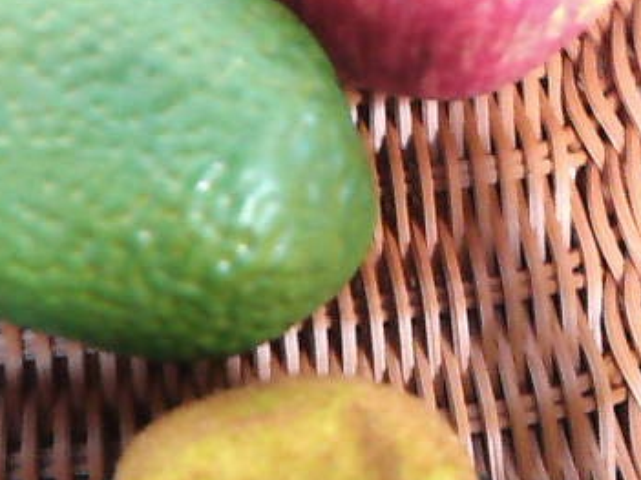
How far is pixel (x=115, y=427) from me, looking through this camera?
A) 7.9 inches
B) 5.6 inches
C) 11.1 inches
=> B) 5.6 inches
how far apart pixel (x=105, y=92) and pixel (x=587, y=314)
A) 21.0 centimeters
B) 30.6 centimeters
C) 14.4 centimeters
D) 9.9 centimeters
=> D) 9.9 centimeters
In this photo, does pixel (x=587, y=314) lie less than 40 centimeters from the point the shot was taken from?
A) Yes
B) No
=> A) Yes
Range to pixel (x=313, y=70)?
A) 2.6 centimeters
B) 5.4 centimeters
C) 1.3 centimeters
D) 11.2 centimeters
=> D) 11.2 centimeters
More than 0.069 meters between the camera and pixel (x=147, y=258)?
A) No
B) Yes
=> B) Yes
